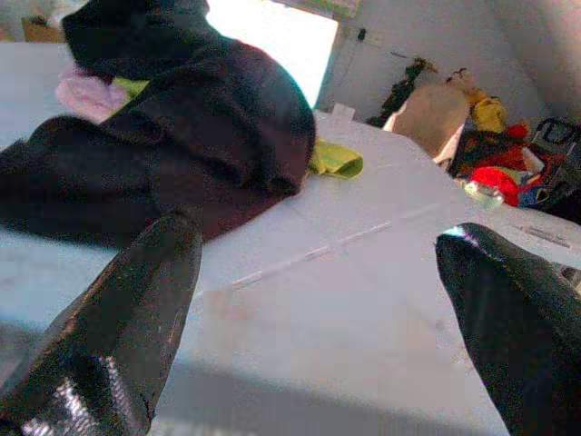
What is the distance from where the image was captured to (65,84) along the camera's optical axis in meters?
0.370

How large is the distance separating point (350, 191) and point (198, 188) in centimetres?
18.1

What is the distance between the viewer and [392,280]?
24.2cm

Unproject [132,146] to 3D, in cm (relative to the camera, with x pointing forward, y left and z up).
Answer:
(25.0, 10.8, 4.7)

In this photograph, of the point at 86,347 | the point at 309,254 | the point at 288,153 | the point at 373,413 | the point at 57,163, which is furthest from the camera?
the point at 288,153

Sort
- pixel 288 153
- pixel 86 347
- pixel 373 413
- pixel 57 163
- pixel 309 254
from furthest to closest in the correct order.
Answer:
pixel 288 153 → pixel 309 254 → pixel 57 163 → pixel 373 413 → pixel 86 347

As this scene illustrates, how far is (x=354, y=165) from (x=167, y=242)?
0.353 metres

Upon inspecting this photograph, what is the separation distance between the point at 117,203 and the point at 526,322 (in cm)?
19.7

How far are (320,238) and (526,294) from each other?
198 mm

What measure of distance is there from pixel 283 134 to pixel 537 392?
0.267 m

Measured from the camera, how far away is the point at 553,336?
0.060 metres

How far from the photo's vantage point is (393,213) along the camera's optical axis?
356 mm

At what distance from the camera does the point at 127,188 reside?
0.210 m

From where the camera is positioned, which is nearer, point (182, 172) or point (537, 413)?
point (537, 413)

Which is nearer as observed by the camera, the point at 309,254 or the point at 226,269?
the point at 226,269

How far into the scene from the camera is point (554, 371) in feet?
0.199

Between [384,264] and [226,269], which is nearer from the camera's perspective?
[226,269]

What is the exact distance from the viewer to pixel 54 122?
22.4cm

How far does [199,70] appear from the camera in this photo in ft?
0.961

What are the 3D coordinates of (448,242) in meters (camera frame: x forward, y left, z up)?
(0.098, -0.043, -0.007)

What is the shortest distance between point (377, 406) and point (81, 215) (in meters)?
0.169

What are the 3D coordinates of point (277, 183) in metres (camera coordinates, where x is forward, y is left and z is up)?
(0.291, 0.010, 0.025)

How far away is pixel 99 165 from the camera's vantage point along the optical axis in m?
0.214
